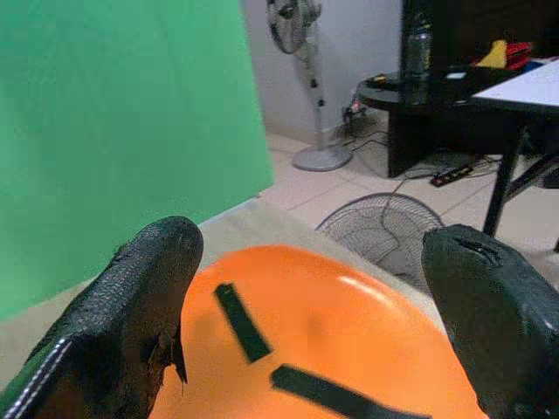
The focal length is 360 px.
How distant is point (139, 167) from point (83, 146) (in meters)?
0.050

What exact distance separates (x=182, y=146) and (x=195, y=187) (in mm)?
46

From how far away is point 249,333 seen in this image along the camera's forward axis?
0.824ft

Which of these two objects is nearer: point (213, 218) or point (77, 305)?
point (77, 305)

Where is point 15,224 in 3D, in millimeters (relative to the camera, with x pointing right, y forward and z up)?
(-220, 295, -13)

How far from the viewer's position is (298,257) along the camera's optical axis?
0.981ft

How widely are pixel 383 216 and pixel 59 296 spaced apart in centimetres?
60.2

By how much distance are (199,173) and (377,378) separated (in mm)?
259

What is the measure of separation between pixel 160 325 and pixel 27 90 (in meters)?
0.280

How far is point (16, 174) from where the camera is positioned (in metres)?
0.283

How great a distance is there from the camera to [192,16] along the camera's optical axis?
0.318 m

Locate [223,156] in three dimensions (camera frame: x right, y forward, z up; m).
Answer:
(-0.063, 0.387, 0.056)

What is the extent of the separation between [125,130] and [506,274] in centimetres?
32.0

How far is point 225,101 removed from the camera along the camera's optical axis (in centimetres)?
36.7

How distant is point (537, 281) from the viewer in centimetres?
6.7

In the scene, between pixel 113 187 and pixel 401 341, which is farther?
pixel 113 187

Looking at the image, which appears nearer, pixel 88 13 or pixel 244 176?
pixel 88 13

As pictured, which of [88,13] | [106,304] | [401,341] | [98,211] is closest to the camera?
[106,304]

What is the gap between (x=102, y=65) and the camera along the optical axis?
0.954ft

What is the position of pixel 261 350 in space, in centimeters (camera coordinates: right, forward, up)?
(-1.3, 24.0, -9.5)

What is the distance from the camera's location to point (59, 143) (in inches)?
11.52

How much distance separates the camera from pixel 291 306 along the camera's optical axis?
0.869 feet

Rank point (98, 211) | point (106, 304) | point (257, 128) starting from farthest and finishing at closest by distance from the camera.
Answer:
point (257, 128), point (98, 211), point (106, 304)
